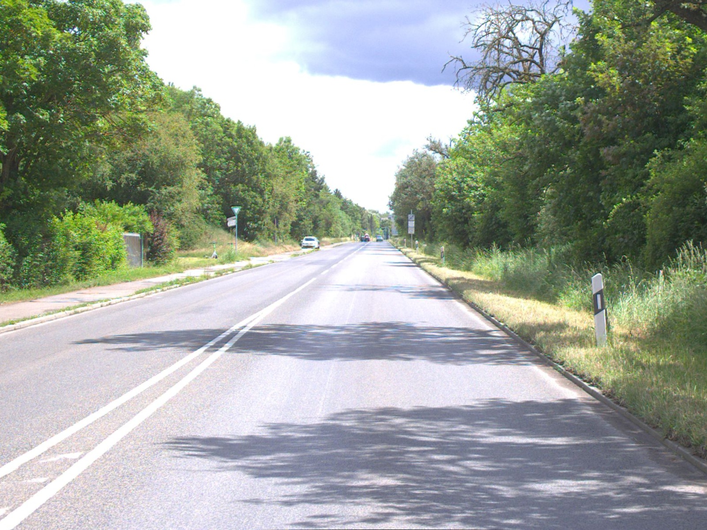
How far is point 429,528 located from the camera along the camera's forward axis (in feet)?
26.7

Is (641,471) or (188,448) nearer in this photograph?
(641,471)

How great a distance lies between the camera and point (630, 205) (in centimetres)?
3455

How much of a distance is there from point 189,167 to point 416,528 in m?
65.2

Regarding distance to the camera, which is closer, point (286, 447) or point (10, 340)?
point (286, 447)

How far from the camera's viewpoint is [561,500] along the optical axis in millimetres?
9065

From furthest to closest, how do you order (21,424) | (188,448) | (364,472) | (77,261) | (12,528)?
(77,261) → (21,424) → (188,448) → (364,472) → (12,528)

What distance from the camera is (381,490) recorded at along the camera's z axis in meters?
9.20

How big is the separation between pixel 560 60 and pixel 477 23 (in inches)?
157

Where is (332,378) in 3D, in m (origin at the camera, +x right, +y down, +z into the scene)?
(-0.23, 1.24, 16.64)

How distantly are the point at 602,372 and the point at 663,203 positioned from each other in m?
15.6

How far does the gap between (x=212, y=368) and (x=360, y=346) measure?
3.86 m

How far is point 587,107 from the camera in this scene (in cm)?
3854

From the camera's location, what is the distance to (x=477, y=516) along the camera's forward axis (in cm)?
849

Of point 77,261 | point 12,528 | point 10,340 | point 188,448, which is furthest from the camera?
point 77,261

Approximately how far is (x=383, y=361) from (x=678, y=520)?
1035cm

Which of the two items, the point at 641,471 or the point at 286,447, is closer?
the point at 641,471

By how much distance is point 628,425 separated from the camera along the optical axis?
12.4 metres

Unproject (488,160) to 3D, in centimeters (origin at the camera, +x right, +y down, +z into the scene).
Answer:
(690, -528, 7737)

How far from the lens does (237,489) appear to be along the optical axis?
370 inches

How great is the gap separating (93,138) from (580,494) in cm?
3907

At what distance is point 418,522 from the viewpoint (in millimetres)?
8266

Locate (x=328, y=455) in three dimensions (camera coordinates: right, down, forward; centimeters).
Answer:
(-18, 135, 1085)
